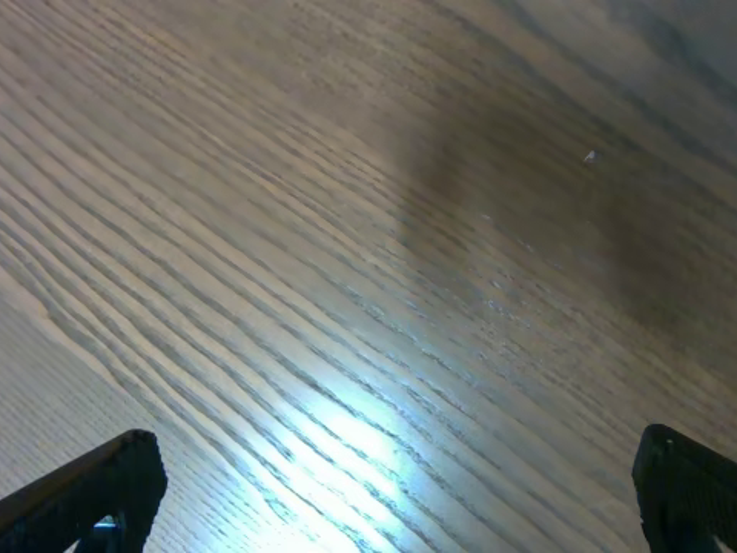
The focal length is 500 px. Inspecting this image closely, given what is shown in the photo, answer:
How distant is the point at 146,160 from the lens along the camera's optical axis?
210 mm

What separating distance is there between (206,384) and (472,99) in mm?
154

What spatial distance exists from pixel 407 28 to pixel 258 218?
3.64 inches

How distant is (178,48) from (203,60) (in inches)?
0.49

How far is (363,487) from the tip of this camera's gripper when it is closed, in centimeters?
11.2

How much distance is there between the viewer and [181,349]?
0.688 ft

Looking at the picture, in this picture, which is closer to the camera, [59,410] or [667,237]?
[667,237]

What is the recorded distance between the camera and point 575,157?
17.6 cm

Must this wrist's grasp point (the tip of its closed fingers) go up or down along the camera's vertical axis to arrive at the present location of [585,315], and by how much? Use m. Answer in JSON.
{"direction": "up", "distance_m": 0.020}

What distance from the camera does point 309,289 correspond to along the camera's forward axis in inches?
7.78

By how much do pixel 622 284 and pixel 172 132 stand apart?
185mm

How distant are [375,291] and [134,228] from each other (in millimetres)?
106

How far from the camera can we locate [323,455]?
0.651 ft

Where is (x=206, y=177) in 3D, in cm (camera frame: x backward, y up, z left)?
(-20.5, 4.0, 6.6)

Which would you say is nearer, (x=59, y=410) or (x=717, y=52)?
(x=717, y=52)

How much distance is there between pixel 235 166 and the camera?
0.664ft

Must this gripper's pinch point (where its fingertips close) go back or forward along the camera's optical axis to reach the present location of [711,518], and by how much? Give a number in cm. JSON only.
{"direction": "back", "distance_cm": 2.4}

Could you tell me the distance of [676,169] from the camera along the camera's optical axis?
0.169 metres

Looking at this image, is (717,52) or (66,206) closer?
(717,52)

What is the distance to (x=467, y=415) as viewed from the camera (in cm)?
18.7

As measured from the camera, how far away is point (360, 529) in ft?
0.644

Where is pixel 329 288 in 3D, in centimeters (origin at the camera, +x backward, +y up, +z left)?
(-19.6, -0.5, 1.5)

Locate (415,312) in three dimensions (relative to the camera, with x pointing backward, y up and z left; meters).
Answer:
(-0.189, -0.014, -0.018)

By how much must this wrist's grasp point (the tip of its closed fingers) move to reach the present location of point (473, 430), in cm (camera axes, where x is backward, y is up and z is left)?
(-9.1, -2.4, -3.7)

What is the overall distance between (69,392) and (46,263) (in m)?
0.057
